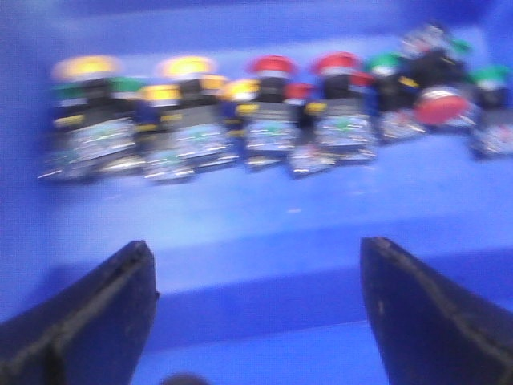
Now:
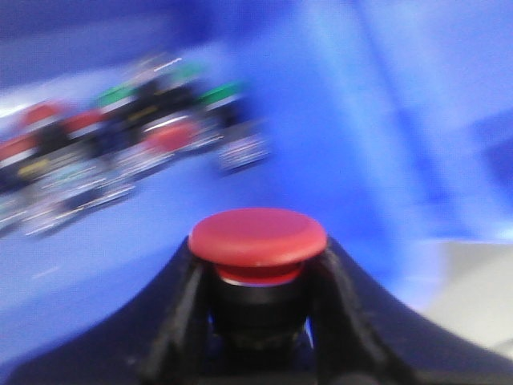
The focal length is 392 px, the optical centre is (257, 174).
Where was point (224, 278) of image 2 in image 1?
out of view
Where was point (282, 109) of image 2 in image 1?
out of view
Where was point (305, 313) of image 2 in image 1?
out of view
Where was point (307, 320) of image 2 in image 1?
out of view
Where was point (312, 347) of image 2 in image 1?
out of view
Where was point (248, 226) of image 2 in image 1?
out of view
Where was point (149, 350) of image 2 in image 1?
on the gripper
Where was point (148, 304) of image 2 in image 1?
on the gripper
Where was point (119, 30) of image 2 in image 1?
out of view
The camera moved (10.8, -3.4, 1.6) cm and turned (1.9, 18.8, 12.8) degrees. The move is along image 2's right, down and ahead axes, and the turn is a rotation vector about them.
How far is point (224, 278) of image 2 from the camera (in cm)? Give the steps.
Match in image 1: out of view, so can't triangulate
Depth by eye ~ 10.1 cm
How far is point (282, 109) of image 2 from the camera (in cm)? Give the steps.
Match in image 1: out of view, so can't triangulate
Depth by eye ~ 29.4 cm
